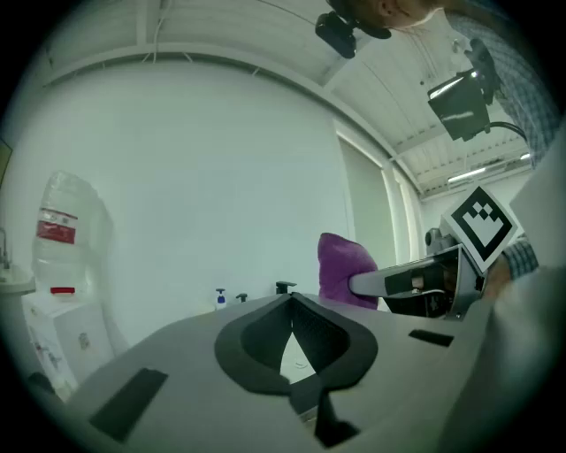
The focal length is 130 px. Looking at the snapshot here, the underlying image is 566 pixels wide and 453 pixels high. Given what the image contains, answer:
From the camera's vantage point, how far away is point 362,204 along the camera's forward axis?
1.396m

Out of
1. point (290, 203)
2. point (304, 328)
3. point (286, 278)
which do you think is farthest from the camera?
point (290, 203)

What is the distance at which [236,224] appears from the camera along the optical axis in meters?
0.626

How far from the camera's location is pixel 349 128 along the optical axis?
4.524ft

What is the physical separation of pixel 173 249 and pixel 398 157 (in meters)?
2.998

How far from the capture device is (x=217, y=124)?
646 millimetres

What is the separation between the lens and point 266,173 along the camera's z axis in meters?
0.744

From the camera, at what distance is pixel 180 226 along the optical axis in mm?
508

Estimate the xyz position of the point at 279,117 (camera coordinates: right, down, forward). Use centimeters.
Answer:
(-4.2, -84.1, 86.9)

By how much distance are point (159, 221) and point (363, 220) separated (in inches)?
66.10

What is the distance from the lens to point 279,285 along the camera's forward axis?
1.944 ft

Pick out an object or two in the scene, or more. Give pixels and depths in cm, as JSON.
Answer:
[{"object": "tiny dark pump", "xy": [242, 297], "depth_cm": 55.7}]

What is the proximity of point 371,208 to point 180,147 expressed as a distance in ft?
6.304

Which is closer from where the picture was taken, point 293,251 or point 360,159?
point 293,251

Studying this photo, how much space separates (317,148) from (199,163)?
884 mm

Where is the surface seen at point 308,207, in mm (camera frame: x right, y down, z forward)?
(152, -116, 841)

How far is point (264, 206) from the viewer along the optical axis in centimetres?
70.8

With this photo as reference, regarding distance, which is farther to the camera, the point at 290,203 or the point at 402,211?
the point at 402,211
